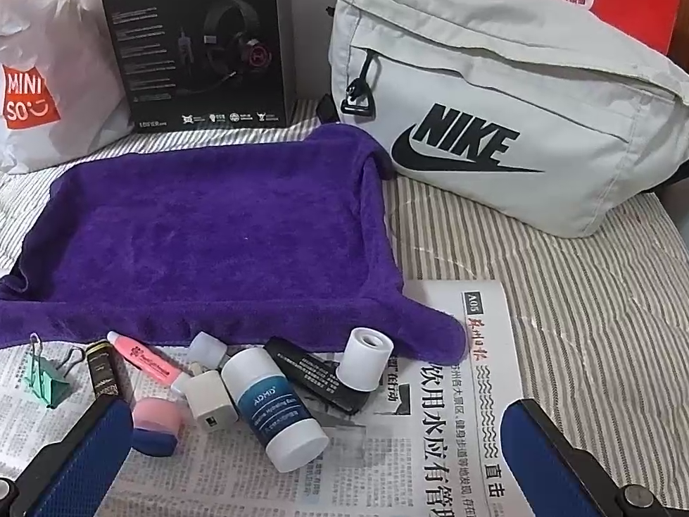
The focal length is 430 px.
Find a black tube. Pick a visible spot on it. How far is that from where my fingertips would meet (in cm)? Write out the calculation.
Where the fingertips would meet: at (322, 394), depth ≈ 12.9 cm
Black tube: at (316, 370), depth ≈ 28.2 cm
Ahead = object depth − fingertip depth = 28.2 − 12.9 = 15.3 cm
Right of the fingertips ≈ -0.3 cm
Down from the fingertips ≈ 2.7 cm
Distance = √(ahead² + right² + down²) = √(15.3² + (-0.3)² + 2.7²) = 15.5 cm
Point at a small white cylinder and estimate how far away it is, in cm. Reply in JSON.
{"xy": [364, 355], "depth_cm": 26.2}
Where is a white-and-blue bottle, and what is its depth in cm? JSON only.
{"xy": [274, 408], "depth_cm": 24.0}
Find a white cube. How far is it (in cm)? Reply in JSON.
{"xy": [210, 399], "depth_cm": 25.4}
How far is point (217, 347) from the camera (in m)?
0.286
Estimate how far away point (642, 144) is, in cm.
27.8
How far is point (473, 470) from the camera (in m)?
0.238
